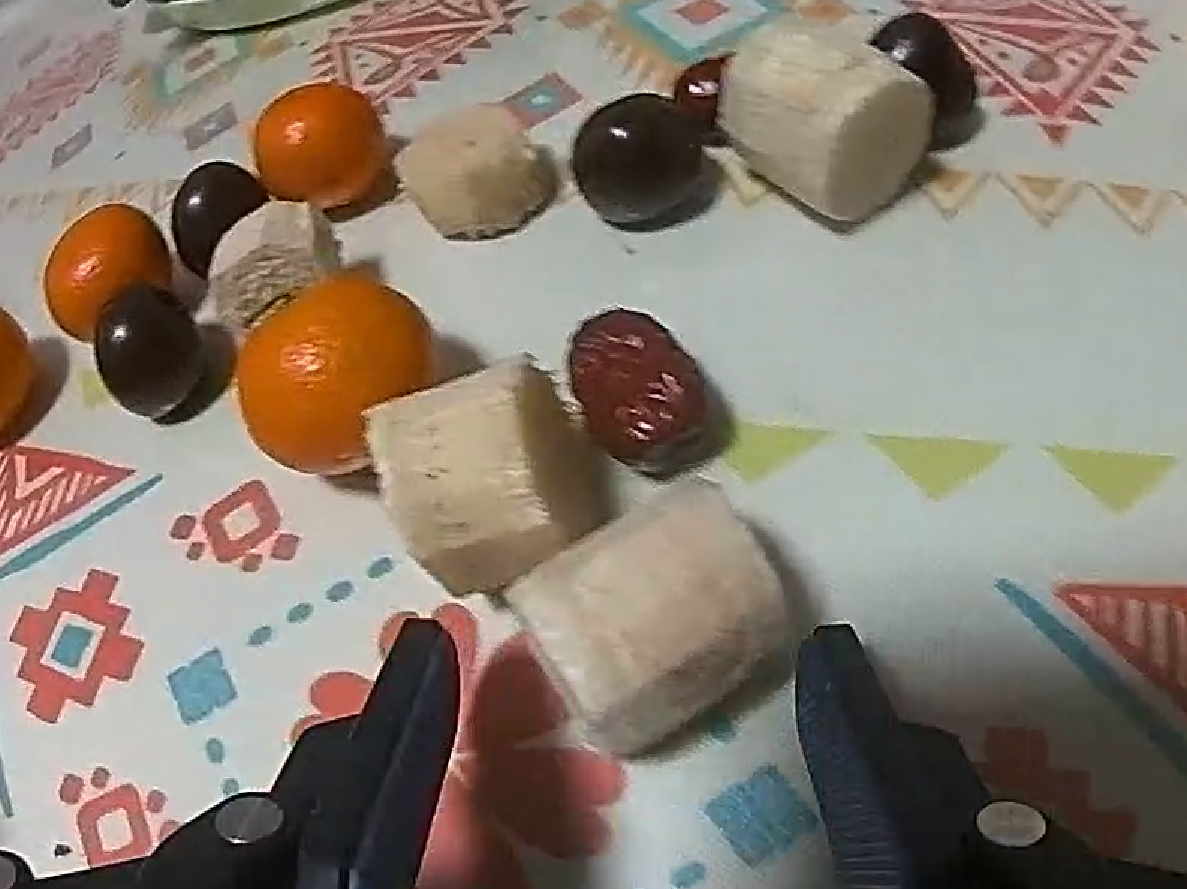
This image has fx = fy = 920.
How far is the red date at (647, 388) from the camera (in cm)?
14.4
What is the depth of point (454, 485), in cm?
12.2
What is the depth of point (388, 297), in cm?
15.0
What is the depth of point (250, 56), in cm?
28.4
